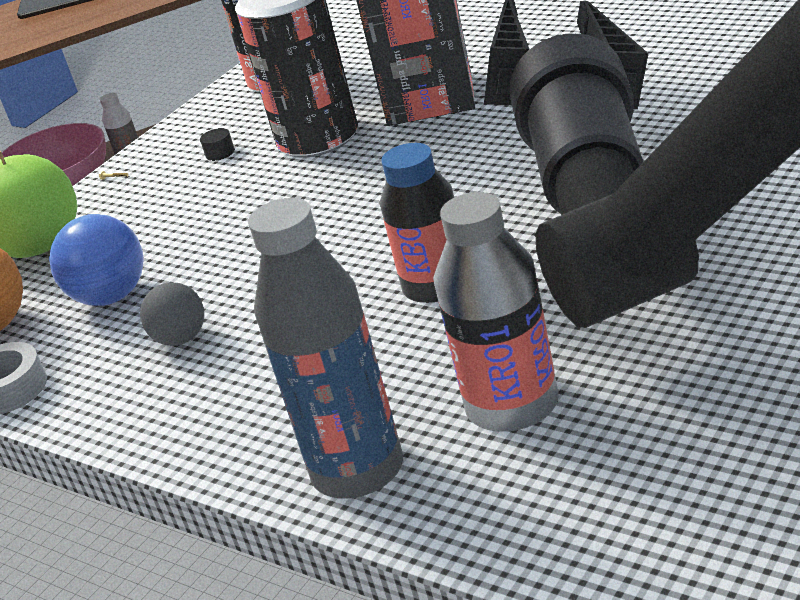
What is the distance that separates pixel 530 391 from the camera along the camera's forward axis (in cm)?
69.7

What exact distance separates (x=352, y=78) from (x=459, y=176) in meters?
0.218

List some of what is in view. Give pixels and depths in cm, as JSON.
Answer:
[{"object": "bottle", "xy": [322, 355], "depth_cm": 64.0}, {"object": "can", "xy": [299, 74], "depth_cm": 97.7}]

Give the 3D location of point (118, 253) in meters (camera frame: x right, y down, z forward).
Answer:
(-0.183, -0.030, 0.870)

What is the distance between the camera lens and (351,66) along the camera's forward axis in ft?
3.750

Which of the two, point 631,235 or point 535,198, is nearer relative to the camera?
point 631,235

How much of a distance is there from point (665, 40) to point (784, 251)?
31.9cm

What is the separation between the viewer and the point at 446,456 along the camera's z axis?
70.2cm

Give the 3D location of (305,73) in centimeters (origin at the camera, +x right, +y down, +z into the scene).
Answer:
(-6.9, -16.6, 97.7)

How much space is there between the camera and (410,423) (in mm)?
731

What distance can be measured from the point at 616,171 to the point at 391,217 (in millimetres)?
140

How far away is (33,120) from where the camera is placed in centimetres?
324.4

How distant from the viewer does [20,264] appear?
0.978 m

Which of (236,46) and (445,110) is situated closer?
(445,110)

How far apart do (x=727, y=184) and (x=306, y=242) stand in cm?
19.4

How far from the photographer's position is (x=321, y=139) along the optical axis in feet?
3.304

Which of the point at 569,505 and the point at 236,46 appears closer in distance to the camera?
the point at 569,505

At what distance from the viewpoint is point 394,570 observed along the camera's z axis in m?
0.644
